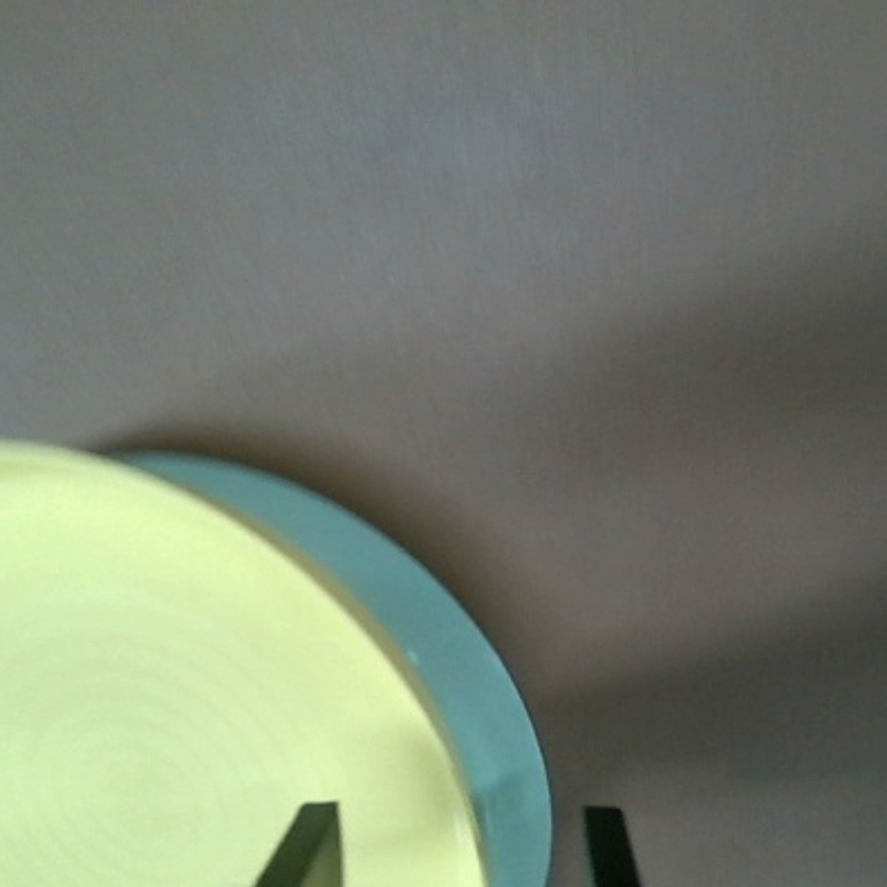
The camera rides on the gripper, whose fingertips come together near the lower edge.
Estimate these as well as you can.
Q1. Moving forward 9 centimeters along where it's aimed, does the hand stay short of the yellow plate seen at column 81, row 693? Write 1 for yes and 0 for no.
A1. 0

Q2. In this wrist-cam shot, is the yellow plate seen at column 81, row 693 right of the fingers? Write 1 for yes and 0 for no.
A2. 0

